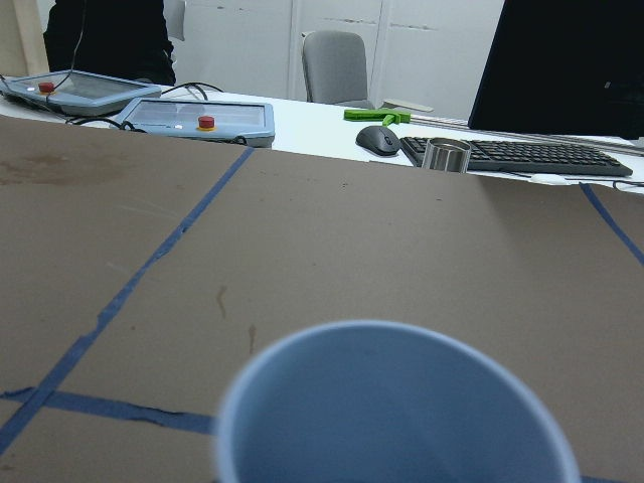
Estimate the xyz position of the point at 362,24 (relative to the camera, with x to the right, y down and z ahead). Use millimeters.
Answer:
(191, -1041, 2248)

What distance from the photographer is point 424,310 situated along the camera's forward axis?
0.325 m

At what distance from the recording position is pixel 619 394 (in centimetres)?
27.0

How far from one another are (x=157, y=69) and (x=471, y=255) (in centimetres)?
144.6

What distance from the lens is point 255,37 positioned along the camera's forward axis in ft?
7.657

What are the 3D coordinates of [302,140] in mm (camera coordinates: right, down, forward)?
(-42, -201, 939)

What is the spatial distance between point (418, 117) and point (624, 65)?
593 mm

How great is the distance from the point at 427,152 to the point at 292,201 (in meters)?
0.236

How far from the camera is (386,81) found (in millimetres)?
2365

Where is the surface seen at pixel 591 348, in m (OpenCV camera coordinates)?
(0.175, 0.071, 0.304)

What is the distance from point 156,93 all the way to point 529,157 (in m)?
0.818

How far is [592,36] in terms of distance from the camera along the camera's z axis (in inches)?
22.68

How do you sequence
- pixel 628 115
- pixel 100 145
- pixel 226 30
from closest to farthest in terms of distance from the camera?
1. pixel 100 145
2. pixel 628 115
3. pixel 226 30

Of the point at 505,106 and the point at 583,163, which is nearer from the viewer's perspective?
the point at 505,106

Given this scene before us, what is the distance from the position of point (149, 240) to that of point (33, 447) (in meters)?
0.188

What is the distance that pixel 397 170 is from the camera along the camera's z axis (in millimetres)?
563

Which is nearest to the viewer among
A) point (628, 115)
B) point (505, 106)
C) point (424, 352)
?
point (424, 352)

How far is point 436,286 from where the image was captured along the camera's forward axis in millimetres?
351

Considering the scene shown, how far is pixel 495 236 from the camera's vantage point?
43.1 cm

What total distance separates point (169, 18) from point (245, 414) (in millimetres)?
1822

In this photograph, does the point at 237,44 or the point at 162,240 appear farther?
the point at 237,44

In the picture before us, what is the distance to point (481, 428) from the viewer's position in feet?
0.477

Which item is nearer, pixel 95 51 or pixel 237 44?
pixel 95 51
